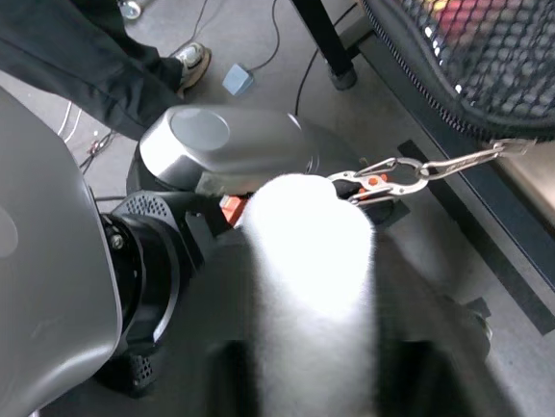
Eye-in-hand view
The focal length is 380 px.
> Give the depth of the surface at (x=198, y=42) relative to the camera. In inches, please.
From the lens, the surface at (x=198, y=42) is about 46.8 in away.
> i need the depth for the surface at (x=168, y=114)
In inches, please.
The range from the camera to the surface at (x=168, y=114) is 12.8 in.
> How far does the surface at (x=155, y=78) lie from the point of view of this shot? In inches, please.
The estimated depth of the surface at (x=155, y=78) from the camera is 35.6 in.
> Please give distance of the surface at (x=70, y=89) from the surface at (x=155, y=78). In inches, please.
The vector from the surface at (x=70, y=89) to the surface at (x=155, y=78) has a length of 7.8 in.
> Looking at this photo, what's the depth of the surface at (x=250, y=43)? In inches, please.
From the viewpoint of this photo, the surface at (x=250, y=43) is 45.0 in away.
